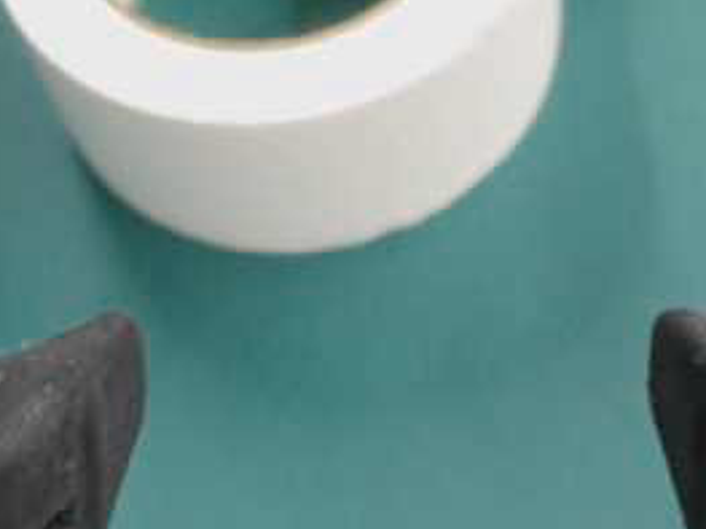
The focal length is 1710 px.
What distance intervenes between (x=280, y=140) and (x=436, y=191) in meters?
0.046

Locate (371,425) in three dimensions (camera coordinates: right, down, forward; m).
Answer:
(0.004, 0.032, 0.342)

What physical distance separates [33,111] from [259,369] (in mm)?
85

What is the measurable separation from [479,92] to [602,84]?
0.146ft

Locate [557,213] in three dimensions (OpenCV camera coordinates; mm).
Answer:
(43, -11, 361)

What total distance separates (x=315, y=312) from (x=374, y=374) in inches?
0.76

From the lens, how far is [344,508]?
1.097ft

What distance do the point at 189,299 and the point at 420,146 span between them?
60 mm

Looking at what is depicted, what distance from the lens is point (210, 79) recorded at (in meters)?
0.324

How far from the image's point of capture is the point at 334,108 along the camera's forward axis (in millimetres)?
320

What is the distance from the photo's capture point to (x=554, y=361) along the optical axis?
34.5cm

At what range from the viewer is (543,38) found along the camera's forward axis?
0.359 metres

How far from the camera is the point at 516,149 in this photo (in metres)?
0.370

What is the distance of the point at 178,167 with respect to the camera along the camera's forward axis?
13.35 inches

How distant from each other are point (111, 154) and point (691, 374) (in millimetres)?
227

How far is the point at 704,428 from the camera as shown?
0.137 meters

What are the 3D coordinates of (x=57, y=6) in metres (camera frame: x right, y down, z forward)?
(-0.058, -0.051, 0.335)

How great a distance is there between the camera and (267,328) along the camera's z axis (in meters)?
0.355
